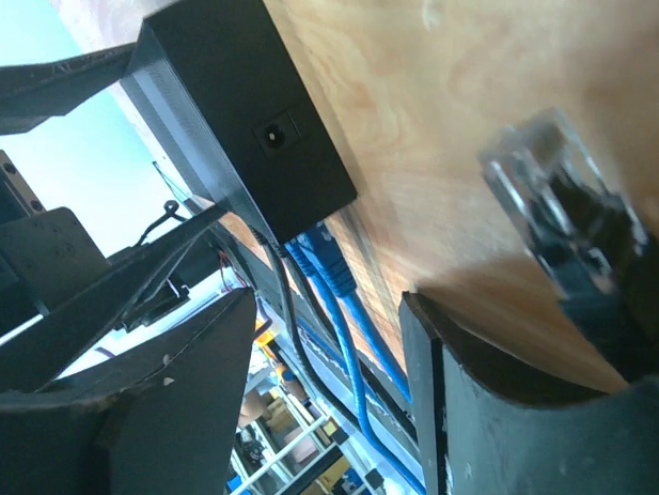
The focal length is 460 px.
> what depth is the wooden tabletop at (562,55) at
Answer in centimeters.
The camera is 5.6 cm from the wooden tabletop at (562,55).
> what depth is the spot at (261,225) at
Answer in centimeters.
The camera is 13.7 cm from the spot at (261,225).
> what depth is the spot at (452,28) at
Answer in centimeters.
The camera is 6.8 cm from the spot at (452,28).
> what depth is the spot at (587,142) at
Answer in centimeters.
The camera is 6.0 cm from the spot at (587,142).
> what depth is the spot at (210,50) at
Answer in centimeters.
The camera is 11.2 cm from the spot at (210,50).
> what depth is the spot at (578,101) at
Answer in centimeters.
The camera is 5.8 cm from the spot at (578,101).
